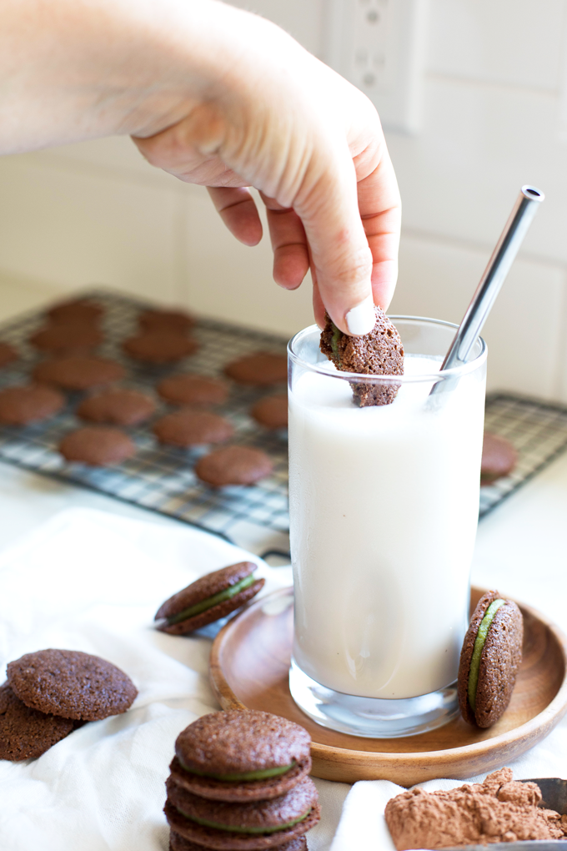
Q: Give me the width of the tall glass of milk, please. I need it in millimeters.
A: 65
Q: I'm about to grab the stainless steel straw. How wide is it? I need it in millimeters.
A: 7
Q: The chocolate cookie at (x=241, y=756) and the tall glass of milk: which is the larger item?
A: tall glass of milk
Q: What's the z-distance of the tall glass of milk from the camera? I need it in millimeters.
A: 470
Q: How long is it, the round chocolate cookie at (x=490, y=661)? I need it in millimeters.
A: 49
